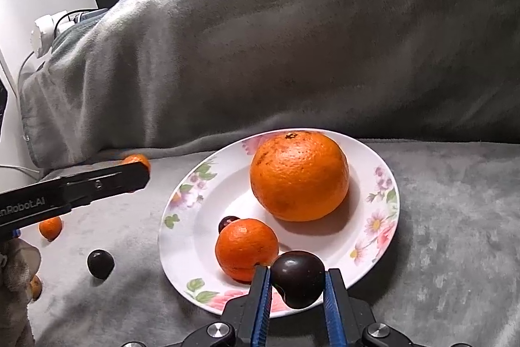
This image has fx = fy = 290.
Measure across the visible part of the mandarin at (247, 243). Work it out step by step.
True span ≈ 4.3 cm
Opposite edges: (240, 283), (252, 218)
Span in the image = √((252 - 240)² + (283 - 218)²) = 66 px
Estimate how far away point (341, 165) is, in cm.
19.0
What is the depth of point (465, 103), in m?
0.23
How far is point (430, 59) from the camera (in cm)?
20.7
